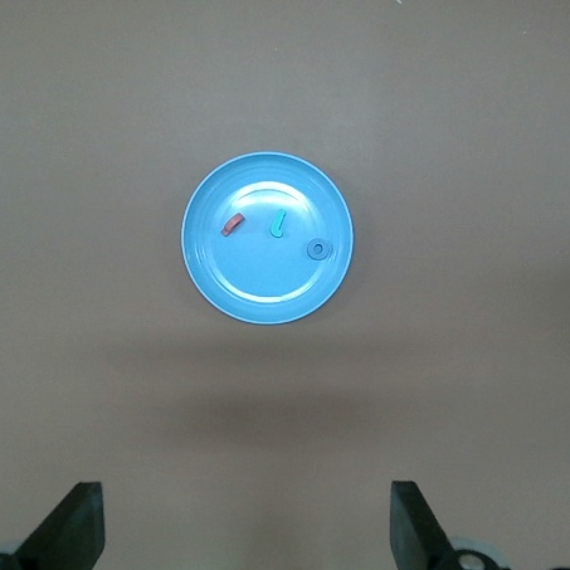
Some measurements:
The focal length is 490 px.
Estimate how much forward motion is left before the fingertips draw even with the blue plate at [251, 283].
Options: 0.198 metres | 0.941 metres | 0.432 metres | 2.050 metres
=> 0.432 metres
